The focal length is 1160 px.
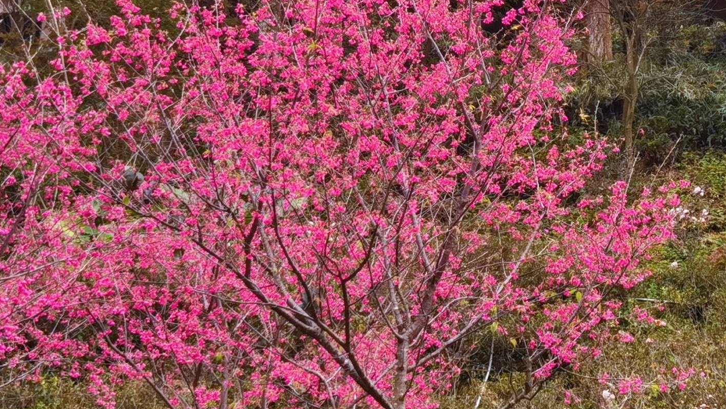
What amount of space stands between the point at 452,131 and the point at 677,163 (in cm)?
623

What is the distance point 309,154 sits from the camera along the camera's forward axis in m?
6.97

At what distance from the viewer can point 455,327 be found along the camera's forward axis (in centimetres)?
773

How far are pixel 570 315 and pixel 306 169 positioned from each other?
1984 millimetres

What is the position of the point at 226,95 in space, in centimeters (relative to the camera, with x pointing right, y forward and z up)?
(-78, 655, 62)

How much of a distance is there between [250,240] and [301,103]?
2.83m

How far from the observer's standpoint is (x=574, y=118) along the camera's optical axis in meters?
13.9

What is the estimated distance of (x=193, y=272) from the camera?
20.6 feet

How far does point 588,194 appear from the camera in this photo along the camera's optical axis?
40.3ft

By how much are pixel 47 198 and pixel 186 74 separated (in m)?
2.12

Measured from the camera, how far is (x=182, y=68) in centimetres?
874

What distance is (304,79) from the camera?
5075mm

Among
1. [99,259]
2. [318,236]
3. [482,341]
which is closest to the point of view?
[318,236]

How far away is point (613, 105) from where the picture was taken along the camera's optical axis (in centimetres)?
1426

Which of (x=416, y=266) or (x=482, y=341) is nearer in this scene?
(x=416, y=266)

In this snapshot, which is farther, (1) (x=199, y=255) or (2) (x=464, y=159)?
(2) (x=464, y=159)

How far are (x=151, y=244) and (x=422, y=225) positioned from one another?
1.53 meters

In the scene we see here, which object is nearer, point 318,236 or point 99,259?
point 318,236

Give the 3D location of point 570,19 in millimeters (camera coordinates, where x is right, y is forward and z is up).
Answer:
(1278, 7149, 1144)

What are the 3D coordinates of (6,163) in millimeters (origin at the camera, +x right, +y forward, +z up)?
(-2076, 6675, 240)

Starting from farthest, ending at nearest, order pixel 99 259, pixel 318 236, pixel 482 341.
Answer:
pixel 482 341
pixel 99 259
pixel 318 236

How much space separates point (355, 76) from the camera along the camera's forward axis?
17.4 ft

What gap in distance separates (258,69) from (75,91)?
424cm
